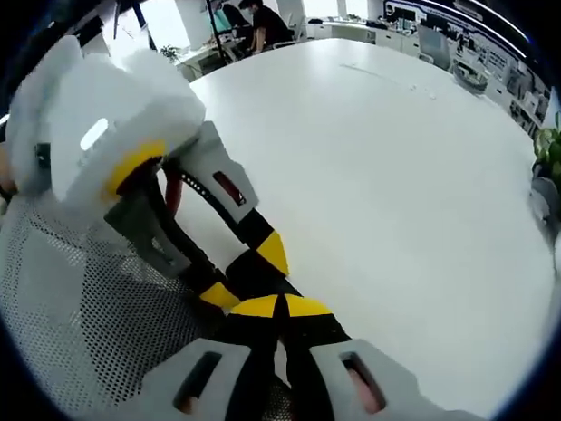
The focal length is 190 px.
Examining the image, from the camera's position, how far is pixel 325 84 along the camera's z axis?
363 millimetres

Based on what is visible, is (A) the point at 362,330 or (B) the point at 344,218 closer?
(A) the point at 362,330

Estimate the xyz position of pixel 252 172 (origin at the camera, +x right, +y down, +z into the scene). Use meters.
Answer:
(-0.037, -0.050, 0.244)

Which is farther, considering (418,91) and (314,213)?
(418,91)

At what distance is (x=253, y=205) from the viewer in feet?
0.431

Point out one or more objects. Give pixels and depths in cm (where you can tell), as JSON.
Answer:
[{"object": "person", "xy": [260, 23]}, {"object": "black remote", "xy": [249, 274], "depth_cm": 16.5}]

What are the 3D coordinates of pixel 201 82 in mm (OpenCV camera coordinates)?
(-298, -483, 559)

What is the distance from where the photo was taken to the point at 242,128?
1.007ft

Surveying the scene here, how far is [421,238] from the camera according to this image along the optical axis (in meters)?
0.159

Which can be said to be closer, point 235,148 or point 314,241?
point 314,241

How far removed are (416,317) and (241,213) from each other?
180mm

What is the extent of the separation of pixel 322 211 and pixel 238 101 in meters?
0.333

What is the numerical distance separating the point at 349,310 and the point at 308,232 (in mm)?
87

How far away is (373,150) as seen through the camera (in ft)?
0.760

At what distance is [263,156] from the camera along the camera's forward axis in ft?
0.843

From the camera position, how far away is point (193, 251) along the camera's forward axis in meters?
0.123

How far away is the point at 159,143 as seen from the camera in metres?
0.051

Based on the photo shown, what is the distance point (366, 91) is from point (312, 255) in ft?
1.223
